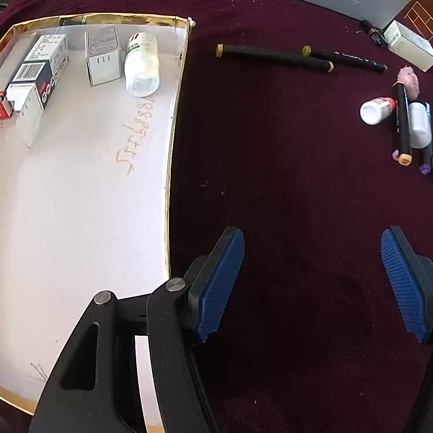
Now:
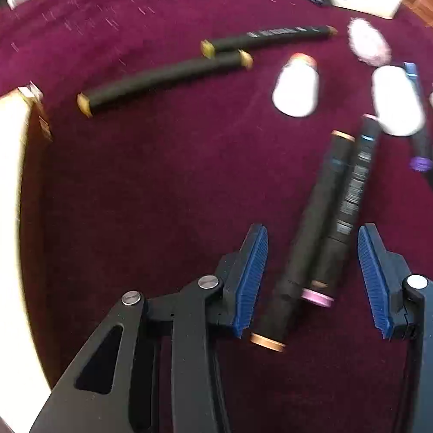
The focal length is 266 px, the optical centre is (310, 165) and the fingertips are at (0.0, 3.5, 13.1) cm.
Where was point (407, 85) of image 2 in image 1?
[425, 118]
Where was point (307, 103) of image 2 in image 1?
[376, 117]
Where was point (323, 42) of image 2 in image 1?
[378, 73]
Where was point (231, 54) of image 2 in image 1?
[321, 60]
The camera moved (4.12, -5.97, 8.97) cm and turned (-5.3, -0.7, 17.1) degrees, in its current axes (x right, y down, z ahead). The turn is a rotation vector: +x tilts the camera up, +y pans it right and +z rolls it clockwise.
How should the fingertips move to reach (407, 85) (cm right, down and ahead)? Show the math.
Same point in image 1: (425, 118)
Lens distortion: too large to triangulate
Estimated depth: about 21.0 cm
Right of the camera: about 8.4 cm
Down from the camera: about -6.9 cm
Offset = (right, down, depth) - fingertips = (8.4, -6.9, 21.0) - (0.0, 3.5, 13.1) = (8.4, -10.4, 7.9) cm
Between the fingers? no
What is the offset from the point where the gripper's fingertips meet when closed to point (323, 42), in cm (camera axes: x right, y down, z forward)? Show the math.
Same point in image 1: (378, 73)
Lens distortion: too large to triangulate
Estimated depth: about 27.0 cm
Right of the camera: about 1.4 cm
Down from the camera: about -13.6 cm
Offset = (right, down, depth) - fingertips = (1.4, -13.6, 27.0) - (0.0, 3.5, 13.1) = (1.4, -17.1, 13.9) cm
Between the fingers? no
